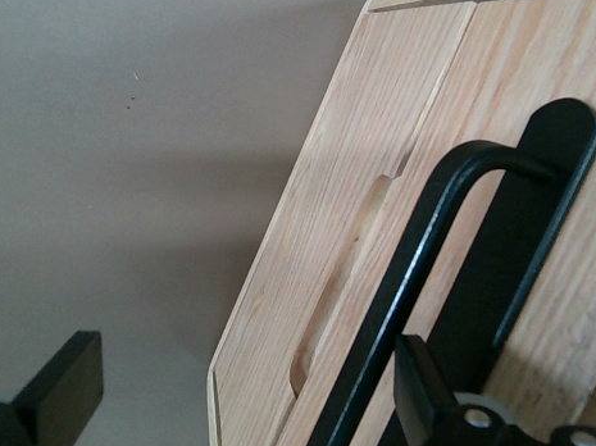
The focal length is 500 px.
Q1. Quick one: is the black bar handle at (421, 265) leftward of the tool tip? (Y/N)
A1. N.

